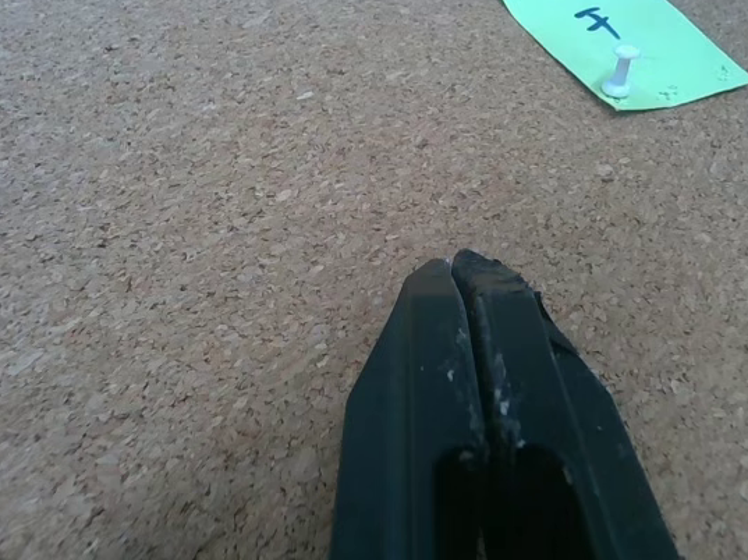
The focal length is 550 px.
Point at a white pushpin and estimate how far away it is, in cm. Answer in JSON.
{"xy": [614, 87], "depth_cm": 15.2}
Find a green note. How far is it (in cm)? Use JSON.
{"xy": [584, 10], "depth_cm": 18.3}
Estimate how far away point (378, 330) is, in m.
0.101
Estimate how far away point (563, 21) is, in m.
0.177
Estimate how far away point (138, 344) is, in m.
0.098
